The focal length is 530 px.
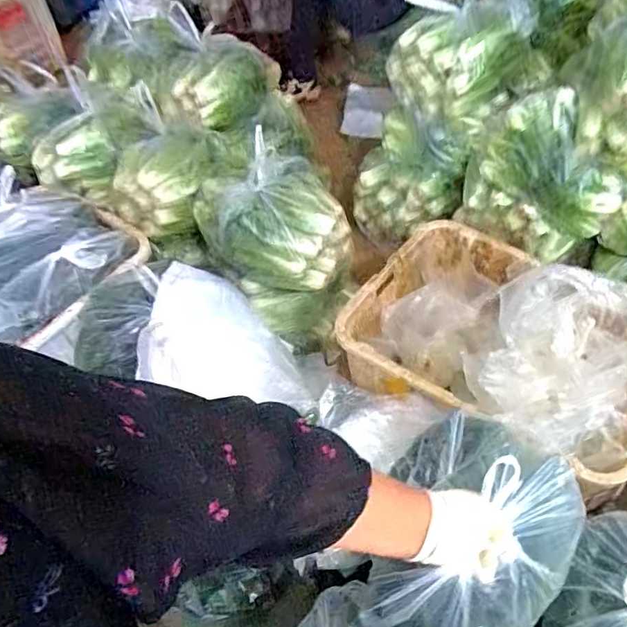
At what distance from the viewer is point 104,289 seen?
124.6 centimetres

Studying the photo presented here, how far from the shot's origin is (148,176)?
1.366 metres

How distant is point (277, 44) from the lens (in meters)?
2.423

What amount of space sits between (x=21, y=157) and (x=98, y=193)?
25.0 centimetres

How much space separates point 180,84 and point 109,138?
0.267 m

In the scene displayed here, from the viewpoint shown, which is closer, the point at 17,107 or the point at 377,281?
the point at 377,281

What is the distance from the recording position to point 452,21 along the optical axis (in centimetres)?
165.0

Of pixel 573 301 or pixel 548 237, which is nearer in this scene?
pixel 573 301

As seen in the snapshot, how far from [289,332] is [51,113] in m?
0.857

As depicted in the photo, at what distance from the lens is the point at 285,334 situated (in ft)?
4.815

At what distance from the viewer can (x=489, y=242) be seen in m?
1.367

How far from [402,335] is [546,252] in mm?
558

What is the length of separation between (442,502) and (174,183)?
3.690 feet

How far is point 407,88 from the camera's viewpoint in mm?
1814

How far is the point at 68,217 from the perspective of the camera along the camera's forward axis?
52.45 inches

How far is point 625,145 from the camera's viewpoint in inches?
49.95

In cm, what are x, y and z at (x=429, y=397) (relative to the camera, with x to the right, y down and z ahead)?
(24.7, 18.3, 108.0)

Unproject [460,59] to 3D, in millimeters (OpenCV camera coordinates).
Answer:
(425, -693, 1615)

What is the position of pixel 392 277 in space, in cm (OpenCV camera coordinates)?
(19.8, -7.5, 130.5)

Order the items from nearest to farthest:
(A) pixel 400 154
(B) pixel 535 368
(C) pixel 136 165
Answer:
(B) pixel 535 368 → (C) pixel 136 165 → (A) pixel 400 154

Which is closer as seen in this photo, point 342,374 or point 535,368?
point 535,368

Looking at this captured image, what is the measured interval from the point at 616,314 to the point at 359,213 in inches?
36.57

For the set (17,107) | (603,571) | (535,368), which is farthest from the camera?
(17,107)
